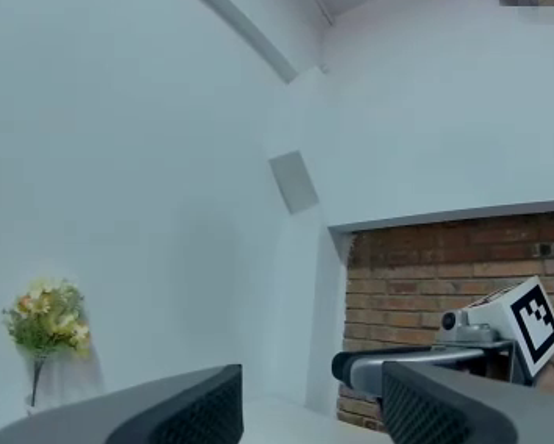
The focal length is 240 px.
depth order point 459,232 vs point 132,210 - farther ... point 459,232
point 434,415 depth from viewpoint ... 1.8 inches
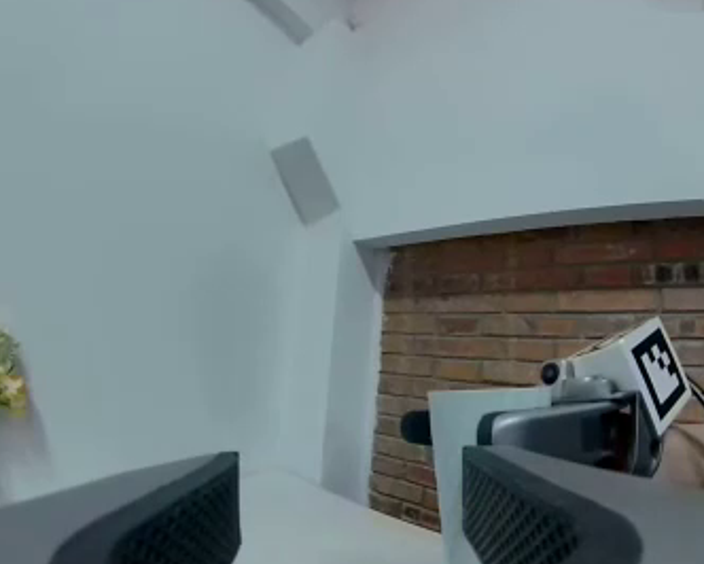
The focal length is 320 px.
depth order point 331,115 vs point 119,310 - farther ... point 331,115
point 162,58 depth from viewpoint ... 23.8 inches
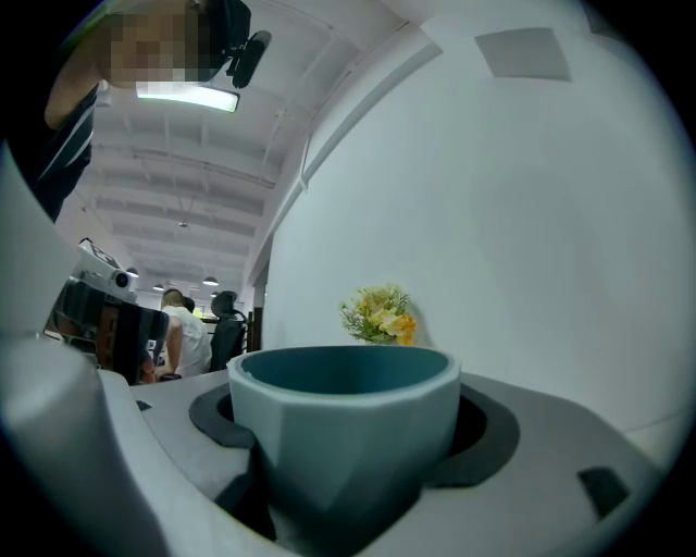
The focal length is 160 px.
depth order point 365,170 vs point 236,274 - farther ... point 236,274
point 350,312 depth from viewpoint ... 14.7 inches
